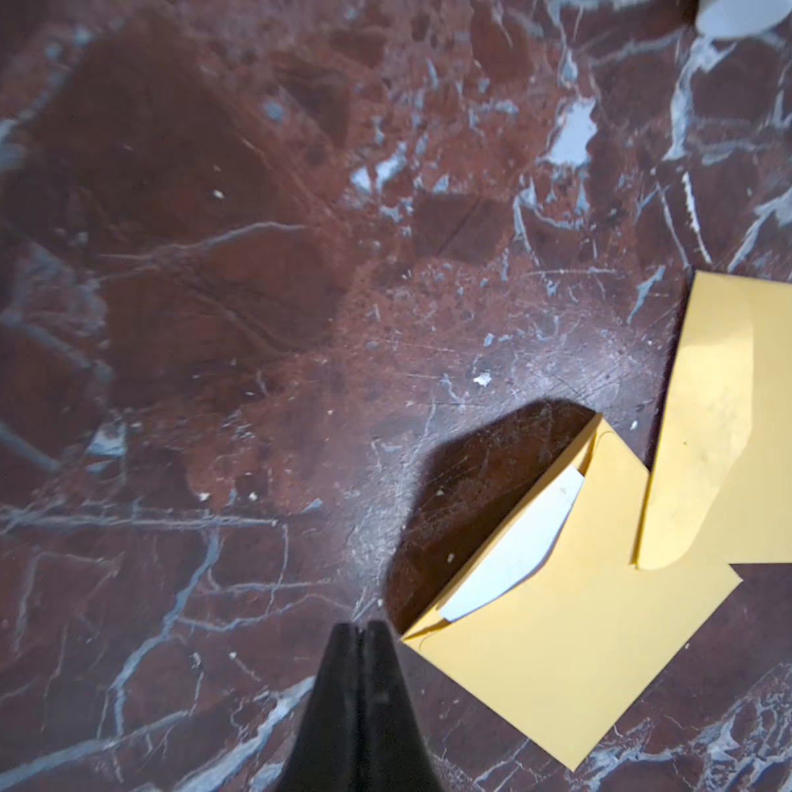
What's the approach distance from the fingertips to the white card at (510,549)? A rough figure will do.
about 63mm
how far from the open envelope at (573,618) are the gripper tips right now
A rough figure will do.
about 130mm
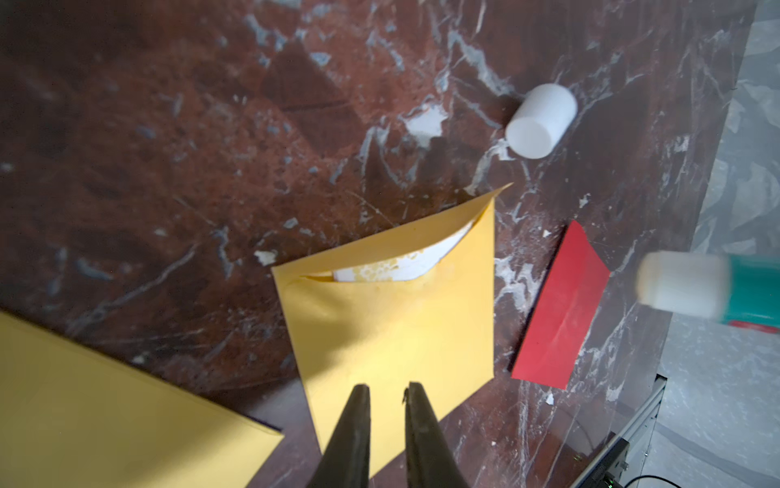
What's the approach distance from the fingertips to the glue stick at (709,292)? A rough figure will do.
about 12mm
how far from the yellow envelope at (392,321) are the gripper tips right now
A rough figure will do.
about 30mm
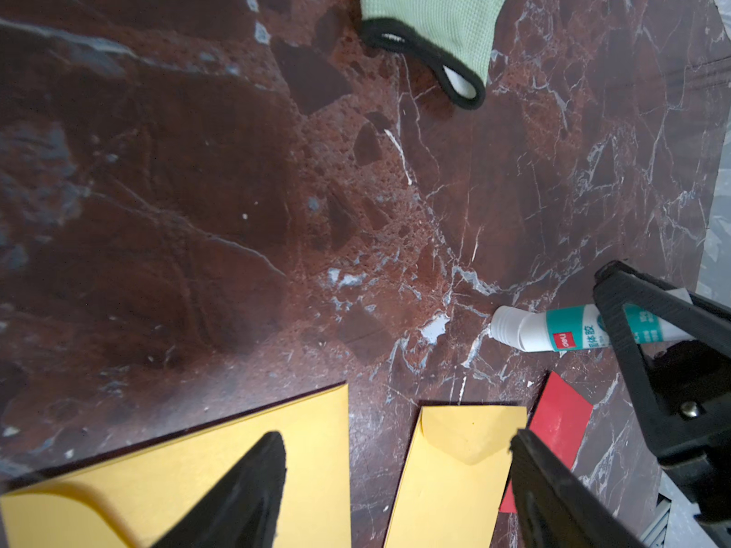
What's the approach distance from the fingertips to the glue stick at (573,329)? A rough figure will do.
about 78mm
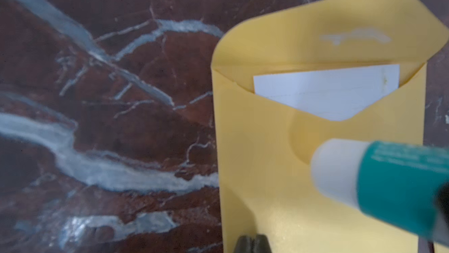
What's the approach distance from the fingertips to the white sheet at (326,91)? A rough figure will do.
about 35mm
